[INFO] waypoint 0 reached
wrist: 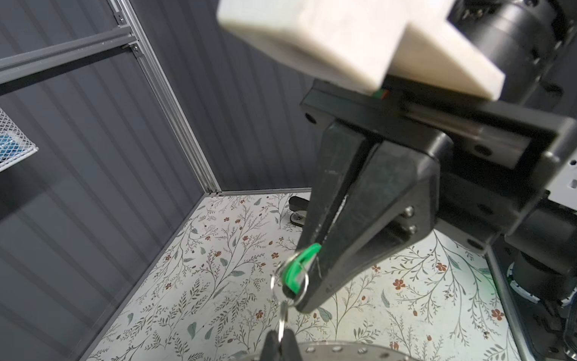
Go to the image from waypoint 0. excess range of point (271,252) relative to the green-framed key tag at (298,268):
0.454 m
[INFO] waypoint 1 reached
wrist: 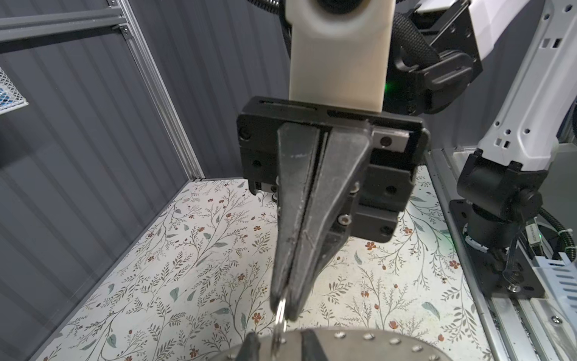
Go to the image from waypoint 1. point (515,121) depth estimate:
0.326 m
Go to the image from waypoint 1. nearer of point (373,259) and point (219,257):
Point (373,259)
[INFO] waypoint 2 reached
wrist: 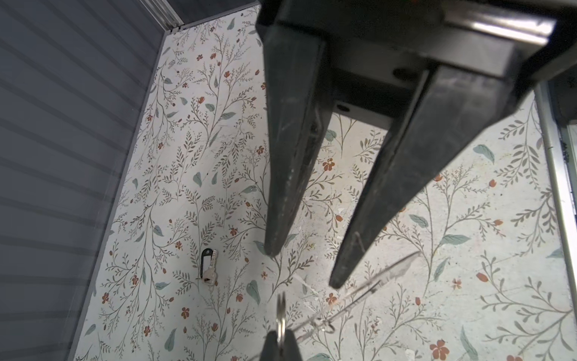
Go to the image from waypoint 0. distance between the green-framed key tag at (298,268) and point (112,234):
0.632 m
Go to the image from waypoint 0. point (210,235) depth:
0.663 m
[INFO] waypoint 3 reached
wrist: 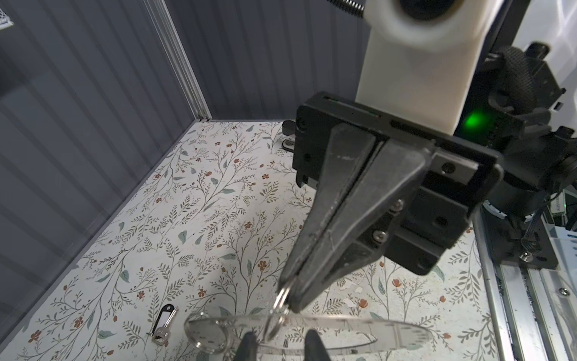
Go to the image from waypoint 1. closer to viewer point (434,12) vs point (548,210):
Point (434,12)
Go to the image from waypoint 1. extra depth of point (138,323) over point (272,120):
0.302 m
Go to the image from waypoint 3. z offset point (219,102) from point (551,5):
0.651 m
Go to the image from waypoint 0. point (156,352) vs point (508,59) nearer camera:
Point (508,59)
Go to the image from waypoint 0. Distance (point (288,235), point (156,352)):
0.336 m
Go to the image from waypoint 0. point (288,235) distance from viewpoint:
0.590 m
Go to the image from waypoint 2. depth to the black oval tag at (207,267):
0.401 m
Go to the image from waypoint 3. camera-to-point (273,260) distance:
0.420 m
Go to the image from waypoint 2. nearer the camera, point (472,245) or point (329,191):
Point (472,245)
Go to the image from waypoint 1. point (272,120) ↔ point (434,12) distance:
0.185 m
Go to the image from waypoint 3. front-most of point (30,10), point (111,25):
Point (30,10)
